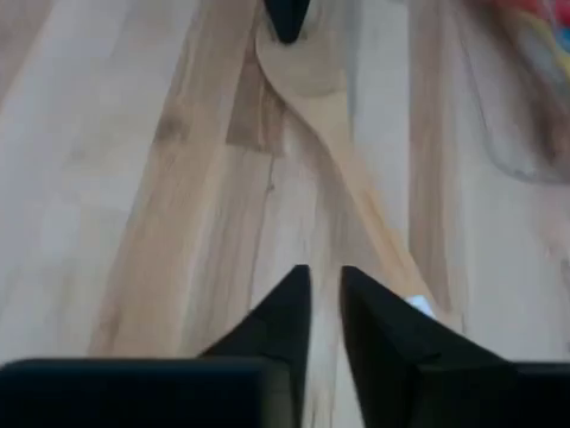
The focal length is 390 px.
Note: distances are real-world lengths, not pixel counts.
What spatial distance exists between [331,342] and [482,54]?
0.967ft

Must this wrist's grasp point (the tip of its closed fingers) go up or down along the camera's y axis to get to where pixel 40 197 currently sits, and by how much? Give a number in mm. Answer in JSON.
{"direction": "up", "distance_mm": 28}

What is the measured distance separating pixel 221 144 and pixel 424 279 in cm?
15.9

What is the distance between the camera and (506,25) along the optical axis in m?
0.36

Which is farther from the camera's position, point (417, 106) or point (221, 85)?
point (417, 106)

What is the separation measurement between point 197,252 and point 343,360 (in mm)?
104

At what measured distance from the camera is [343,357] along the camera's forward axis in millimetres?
220

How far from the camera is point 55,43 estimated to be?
0.25 m

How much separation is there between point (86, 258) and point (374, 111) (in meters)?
0.22

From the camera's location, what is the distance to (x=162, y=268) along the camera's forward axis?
0.22m

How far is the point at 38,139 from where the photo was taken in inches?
8.93

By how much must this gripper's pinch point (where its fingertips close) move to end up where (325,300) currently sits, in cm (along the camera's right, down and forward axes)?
(1.2, 3.2, 12.1)

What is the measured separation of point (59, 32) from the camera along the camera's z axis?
0.843ft

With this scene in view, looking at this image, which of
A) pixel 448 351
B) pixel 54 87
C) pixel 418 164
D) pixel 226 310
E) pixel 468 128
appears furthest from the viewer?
pixel 468 128

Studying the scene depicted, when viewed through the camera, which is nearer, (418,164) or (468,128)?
(418,164)

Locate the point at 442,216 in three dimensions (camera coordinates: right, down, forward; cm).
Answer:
(11.1, 0.2, 27.1)

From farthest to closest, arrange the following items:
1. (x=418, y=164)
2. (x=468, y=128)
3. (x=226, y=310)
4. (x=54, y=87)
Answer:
(x=468, y=128), (x=418, y=164), (x=54, y=87), (x=226, y=310)

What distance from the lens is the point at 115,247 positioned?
21.4cm

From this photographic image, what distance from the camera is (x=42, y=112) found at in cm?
23.3

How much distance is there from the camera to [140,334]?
20.1cm

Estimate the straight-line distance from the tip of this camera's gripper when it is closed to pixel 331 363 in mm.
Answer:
127

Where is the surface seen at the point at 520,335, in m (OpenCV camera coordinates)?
(0.155, 0.080, 0.250)

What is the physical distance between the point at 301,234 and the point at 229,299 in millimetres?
59

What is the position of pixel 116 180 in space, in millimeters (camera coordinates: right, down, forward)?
(-99, -20, 228)

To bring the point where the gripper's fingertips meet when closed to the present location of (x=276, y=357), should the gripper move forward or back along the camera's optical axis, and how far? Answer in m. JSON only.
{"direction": "back", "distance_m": 0.050}

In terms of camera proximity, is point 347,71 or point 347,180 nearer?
point 347,180

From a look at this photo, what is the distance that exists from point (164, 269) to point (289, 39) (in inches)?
7.77
